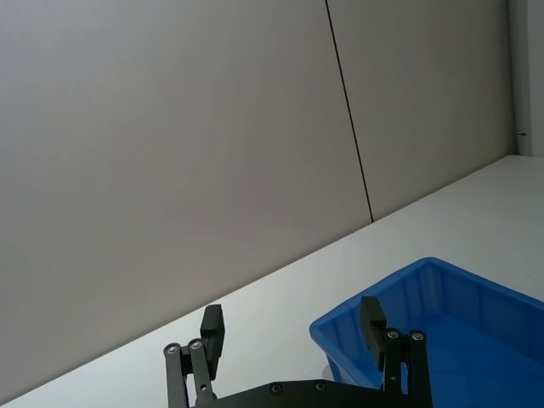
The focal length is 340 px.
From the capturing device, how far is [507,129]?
775 mm

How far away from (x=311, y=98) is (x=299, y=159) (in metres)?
0.11

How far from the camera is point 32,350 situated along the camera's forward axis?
471mm

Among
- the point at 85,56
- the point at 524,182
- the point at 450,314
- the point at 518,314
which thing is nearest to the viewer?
the point at 518,314

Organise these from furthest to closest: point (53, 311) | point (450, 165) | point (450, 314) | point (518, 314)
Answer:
point (450, 165) → point (53, 311) → point (450, 314) → point (518, 314)

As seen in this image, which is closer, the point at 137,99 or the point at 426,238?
the point at 137,99

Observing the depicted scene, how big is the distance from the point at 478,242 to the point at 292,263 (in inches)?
12.03

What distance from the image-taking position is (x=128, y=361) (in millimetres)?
476

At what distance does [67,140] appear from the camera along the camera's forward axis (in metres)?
0.45

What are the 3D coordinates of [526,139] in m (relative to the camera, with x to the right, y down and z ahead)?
(0.572, -0.134, 0.750)

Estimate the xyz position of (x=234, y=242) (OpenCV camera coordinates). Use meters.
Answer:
(-0.066, 0.074, 0.568)

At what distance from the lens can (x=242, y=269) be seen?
0.58 meters

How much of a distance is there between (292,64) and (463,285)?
0.41 m

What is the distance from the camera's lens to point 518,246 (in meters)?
0.48

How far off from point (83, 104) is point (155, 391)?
0.38m

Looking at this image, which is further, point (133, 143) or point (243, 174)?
point (243, 174)

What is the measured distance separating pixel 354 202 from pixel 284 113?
0.741 ft

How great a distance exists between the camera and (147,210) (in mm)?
500

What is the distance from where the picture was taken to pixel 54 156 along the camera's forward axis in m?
0.44

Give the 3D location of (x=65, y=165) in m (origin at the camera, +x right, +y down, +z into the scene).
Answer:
(-0.281, -0.045, 0.447)

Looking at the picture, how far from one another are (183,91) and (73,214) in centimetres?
23.3

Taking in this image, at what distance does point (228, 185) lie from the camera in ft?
1.79

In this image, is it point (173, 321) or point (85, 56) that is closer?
point (85, 56)
